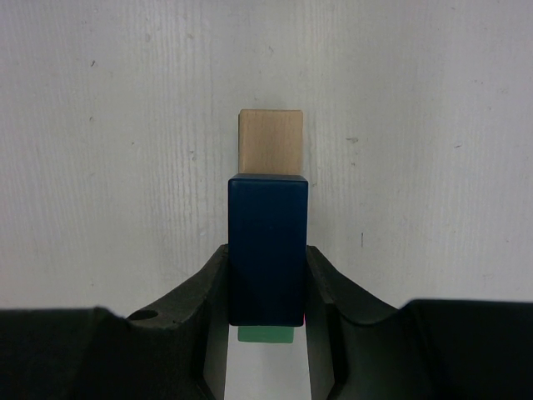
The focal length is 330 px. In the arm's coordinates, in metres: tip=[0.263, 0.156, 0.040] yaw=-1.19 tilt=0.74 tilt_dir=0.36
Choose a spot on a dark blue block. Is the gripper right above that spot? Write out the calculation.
Dark blue block: pixel (268, 242)
Where the gripper would land: (270, 244)
Offset right in the image ≈ -0.001 m
Offset up in the image ≈ 0.007 m
Image right, in the arm's axes = (cos(yaw), sin(yaw)) = (cos(-1.19), sin(-1.19)) = (0.372, -0.928)
Image up, in the arm's axes = (-sin(yaw), cos(yaw)) = (0.928, 0.372)
Move = offset right · image right + offset up · image up = -0.001 · (0.372, -0.928) + 0.007 · (0.928, 0.372) = (0.006, 0.004) m
Goal = tip + move = (0.263, 0.156) + (0.006, 0.004) = (0.269, 0.160) m
Length of the move = √(0.006² + 0.004²) = 0.007 m
Lined up (within 0.02 m)? 0.007 < 0.02, so yes
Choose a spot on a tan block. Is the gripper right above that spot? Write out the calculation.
Tan block: pixel (270, 140)
Where the gripper would land: (270, 244)
Offset right in the image ≈ -0.001 m
Offset up in the image ≈ 0.047 m
Image right, in the arm's axes = (cos(yaw), sin(yaw)) = (cos(-1.19), sin(-1.19)) = (0.372, -0.928)
Image up, in the arm's axes = (-sin(yaw), cos(yaw)) = (0.928, 0.372)
Move = offset right · image right + offset up · image up = -0.001 · (0.372, -0.928) + 0.047 · (0.928, 0.372) = (0.043, 0.018) m
Goal = tip + move = (0.263, 0.156) + (0.043, 0.018) = (0.306, 0.174) m
Length of the move = √(0.043² + 0.018²) = 0.047 m
Lined up (within 0.02 m)? 0.047 ≥ 0.02, so no
